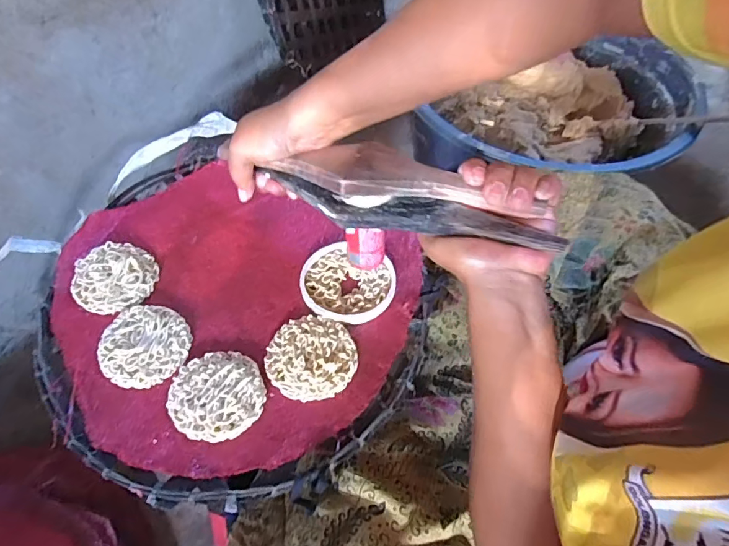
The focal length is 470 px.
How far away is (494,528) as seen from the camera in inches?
11.66

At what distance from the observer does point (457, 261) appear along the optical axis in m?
0.347

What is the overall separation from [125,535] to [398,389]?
346 mm

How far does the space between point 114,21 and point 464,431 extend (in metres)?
0.618

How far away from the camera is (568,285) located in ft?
1.538

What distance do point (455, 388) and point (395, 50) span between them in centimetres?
31.2

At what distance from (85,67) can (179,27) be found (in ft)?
0.590

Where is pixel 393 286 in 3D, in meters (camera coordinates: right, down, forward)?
(0.025, 0.012, 0.436)

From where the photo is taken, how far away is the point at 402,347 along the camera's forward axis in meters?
0.411

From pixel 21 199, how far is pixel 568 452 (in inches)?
23.97

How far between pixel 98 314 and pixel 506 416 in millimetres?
354

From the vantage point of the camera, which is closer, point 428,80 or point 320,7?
point 428,80

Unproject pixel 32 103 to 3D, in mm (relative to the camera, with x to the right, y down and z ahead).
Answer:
(-375, -192, 492)

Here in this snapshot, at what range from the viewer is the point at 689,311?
0.818 feet

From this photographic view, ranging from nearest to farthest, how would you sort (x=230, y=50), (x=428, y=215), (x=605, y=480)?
1. (x=605, y=480)
2. (x=428, y=215)
3. (x=230, y=50)

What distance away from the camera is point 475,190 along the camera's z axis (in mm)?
346

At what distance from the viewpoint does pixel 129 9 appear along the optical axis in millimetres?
571

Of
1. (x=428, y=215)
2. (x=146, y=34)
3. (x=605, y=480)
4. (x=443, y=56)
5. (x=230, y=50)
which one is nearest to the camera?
(x=605, y=480)

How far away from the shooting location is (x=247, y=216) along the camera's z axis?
0.479m

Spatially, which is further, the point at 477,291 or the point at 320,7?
the point at 320,7

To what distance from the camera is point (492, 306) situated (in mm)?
335

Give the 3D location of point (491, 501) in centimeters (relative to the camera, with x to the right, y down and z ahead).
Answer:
(7.8, 14.2, 29.8)
